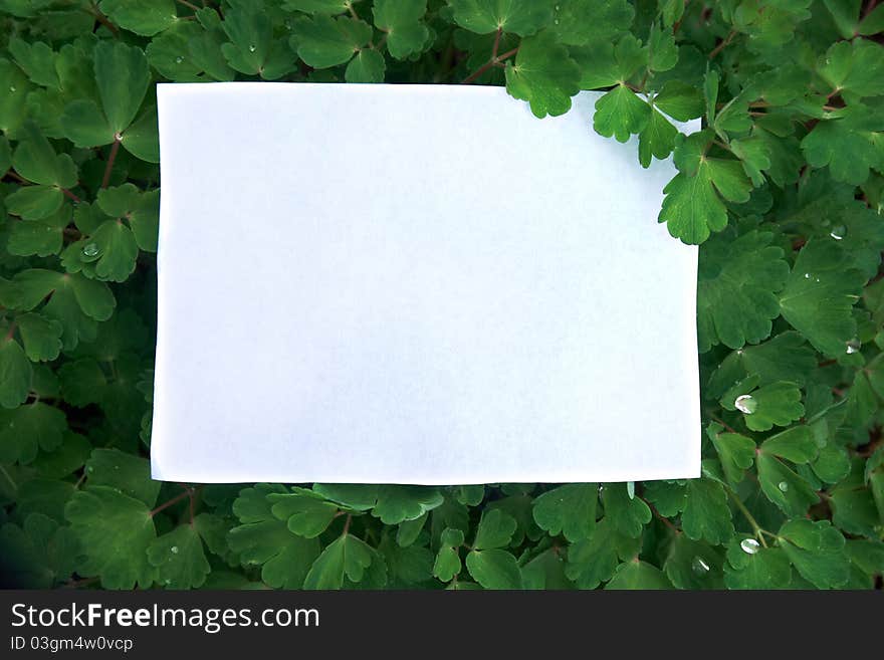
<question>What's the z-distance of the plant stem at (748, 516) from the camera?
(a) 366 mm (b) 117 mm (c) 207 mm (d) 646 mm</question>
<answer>(a) 366 mm</answer>
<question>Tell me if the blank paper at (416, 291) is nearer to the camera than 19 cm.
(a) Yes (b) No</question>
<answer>(b) No</answer>
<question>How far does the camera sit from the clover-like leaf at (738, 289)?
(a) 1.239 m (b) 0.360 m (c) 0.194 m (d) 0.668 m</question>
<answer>(b) 0.360 m</answer>
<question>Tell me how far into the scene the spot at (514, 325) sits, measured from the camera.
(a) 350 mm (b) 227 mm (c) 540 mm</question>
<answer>(a) 350 mm</answer>
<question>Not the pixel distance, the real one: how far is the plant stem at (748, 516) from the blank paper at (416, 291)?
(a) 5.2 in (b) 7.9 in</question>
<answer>(a) 5.2 in</answer>
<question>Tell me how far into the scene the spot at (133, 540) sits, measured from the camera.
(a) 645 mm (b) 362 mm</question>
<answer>(b) 362 mm</answer>
